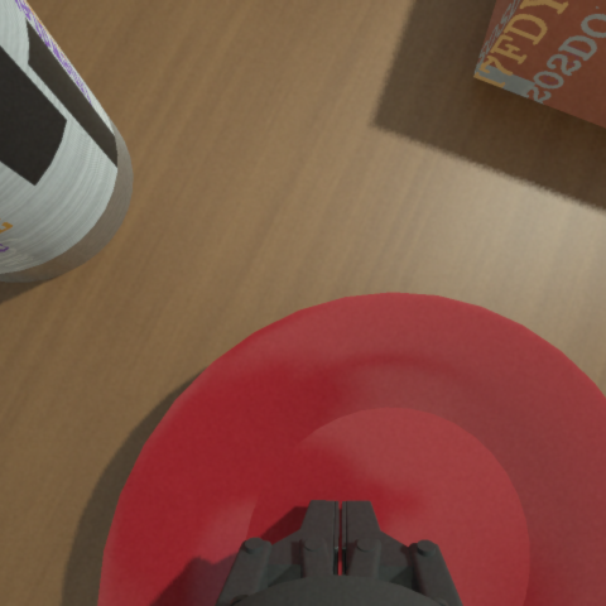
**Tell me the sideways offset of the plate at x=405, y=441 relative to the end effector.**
Roughly 2.2 centimetres to the right for the plate at x=405, y=441.

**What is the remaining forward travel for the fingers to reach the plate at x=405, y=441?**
Close to 1.4 centimetres.

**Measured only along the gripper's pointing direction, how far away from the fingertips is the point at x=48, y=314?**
Approximately 1.5 centimetres.

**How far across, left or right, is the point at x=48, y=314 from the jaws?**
Maybe 9.4 centimetres to the left.

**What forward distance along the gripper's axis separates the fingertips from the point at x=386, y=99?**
5.1 centimetres along the approach axis.

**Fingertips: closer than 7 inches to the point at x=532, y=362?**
yes

